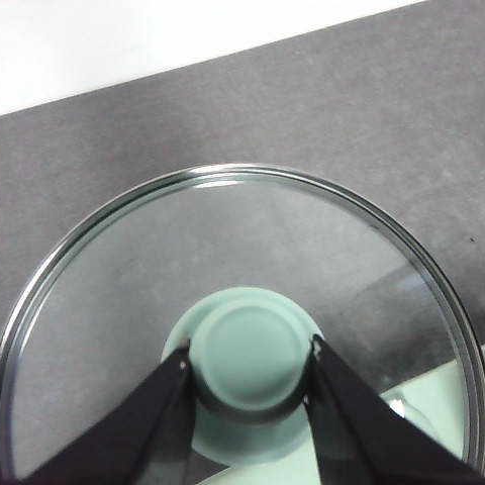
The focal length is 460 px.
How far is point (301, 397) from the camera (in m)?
0.106
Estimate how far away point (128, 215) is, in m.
0.168
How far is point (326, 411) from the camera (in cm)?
9.5
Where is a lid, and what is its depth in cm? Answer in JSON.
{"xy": [96, 361], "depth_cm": 35.6}
